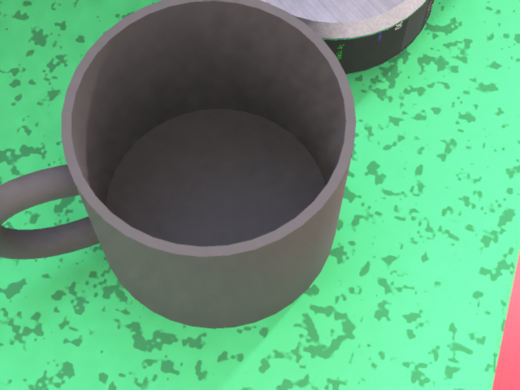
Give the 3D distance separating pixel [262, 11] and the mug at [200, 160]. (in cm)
8
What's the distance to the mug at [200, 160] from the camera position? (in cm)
37
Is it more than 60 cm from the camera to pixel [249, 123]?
no
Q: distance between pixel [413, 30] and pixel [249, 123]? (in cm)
7
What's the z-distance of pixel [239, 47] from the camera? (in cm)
34
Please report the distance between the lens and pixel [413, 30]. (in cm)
38
